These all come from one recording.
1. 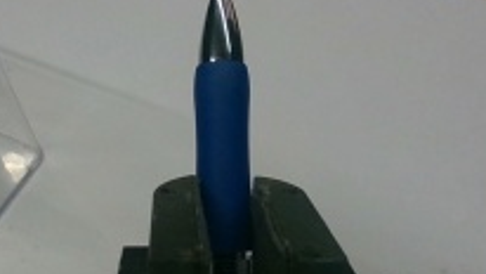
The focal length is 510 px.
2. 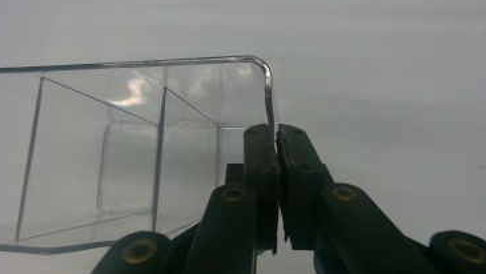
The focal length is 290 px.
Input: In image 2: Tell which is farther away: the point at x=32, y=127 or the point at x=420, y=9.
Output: the point at x=32, y=127
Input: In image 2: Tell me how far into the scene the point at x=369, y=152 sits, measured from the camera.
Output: 172 mm
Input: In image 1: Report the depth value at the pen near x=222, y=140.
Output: 97 mm
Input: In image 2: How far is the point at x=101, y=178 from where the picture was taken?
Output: 202 mm
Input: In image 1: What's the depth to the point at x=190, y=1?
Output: 299 mm
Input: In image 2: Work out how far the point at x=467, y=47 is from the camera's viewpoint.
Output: 170 mm
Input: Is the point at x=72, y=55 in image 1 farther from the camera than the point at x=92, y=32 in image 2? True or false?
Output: true
